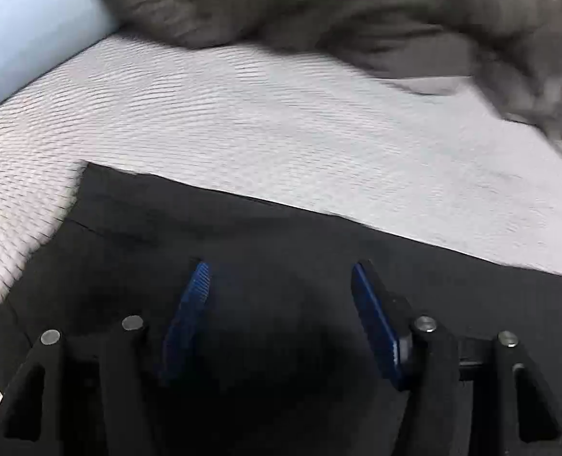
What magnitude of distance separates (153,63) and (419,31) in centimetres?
42.2

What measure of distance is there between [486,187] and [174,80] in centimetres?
40.4

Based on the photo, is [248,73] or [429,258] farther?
[248,73]

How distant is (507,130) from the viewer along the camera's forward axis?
1.420 feet

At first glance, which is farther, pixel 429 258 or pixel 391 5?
pixel 391 5

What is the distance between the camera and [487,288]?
0.676ft

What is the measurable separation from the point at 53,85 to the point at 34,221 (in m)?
0.213

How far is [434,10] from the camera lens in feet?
1.163

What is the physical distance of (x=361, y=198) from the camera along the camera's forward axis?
0.822 feet

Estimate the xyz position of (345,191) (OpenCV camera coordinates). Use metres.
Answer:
(0.056, -0.031, 0.252)

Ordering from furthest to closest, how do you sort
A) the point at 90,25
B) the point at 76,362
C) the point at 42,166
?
1. the point at 90,25
2. the point at 42,166
3. the point at 76,362

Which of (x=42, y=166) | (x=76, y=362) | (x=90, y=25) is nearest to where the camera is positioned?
(x=76, y=362)

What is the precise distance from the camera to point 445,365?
0.063 m

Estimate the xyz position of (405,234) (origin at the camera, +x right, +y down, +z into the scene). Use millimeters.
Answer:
(105, 7, 236)

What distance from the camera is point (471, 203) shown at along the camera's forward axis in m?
0.281

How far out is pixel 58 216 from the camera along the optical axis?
0.172 metres

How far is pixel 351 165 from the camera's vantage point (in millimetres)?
275

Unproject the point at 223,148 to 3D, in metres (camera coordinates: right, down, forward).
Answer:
(-0.051, -0.070, 0.252)

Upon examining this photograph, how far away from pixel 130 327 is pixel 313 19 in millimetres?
425

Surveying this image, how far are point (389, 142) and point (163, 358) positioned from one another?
314 millimetres

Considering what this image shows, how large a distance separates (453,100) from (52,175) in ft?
1.936

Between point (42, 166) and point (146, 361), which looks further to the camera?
point (42, 166)

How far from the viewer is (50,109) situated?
0.749ft
